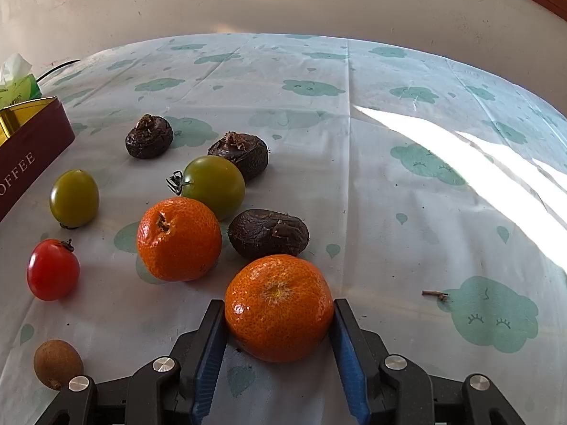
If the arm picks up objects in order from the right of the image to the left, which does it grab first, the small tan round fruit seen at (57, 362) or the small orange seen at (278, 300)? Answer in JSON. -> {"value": "the small orange"}
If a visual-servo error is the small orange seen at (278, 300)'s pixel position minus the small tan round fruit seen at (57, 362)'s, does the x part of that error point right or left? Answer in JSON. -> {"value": "right"}
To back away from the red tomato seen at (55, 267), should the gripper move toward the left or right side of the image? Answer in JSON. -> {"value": "right"}
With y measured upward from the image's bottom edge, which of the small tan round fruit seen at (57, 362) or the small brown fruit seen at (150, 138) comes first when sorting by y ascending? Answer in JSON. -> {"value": "the small tan round fruit"}
